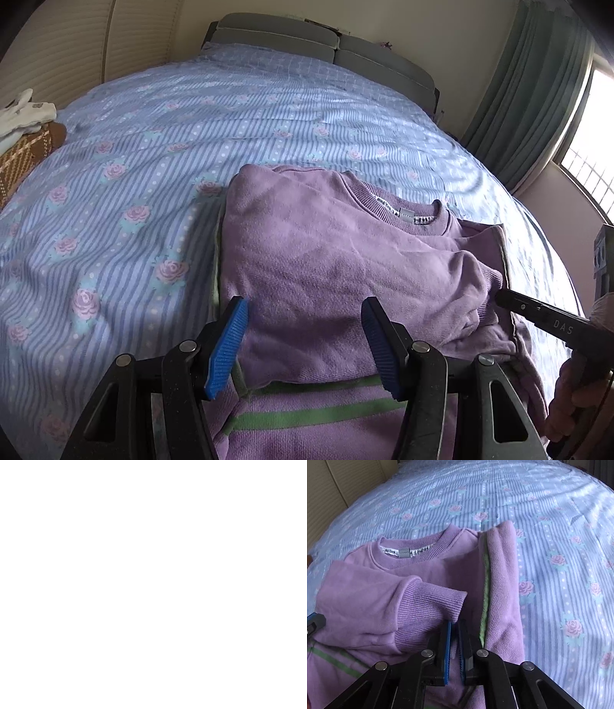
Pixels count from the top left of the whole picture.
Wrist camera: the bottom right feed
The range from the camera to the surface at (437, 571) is 7 in.
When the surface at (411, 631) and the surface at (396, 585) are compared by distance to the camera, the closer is the surface at (411, 631).
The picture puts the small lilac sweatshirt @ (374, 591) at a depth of 6 in.
